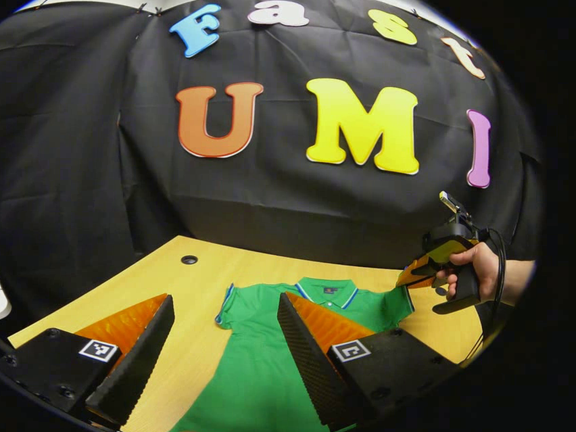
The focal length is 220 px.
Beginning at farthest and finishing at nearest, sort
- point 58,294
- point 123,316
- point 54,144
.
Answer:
point 58,294 → point 54,144 → point 123,316

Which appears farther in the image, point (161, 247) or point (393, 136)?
point (161, 247)

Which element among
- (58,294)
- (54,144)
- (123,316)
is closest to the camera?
(123,316)

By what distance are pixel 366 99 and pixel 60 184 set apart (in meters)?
1.06

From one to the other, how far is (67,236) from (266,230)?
756 mm

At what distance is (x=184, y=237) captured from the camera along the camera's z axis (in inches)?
30.75

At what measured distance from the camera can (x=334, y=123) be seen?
58.4 cm

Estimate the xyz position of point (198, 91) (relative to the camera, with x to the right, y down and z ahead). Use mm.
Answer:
(-288, -512, 607)

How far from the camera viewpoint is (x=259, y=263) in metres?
0.68

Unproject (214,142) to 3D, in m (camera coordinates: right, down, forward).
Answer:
(-0.235, -0.281, 0.657)

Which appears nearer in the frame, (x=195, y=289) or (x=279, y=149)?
(x=195, y=289)

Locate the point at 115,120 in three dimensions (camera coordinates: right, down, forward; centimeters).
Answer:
(-64.1, -43.8, 56.1)

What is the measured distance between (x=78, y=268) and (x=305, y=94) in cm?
110.8

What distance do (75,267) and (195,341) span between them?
0.67m

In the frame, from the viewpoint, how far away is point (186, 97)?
2.018 feet

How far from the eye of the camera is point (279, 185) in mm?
667

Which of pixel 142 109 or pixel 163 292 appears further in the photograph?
pixel 142 109

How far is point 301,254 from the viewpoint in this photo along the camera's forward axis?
0.73 m

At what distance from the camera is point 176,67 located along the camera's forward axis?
0.58m

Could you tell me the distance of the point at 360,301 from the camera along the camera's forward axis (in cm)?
51.3

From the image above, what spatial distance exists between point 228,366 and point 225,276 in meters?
0.33

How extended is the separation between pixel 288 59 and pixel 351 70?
0.685 ft

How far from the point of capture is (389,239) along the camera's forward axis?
665 mm
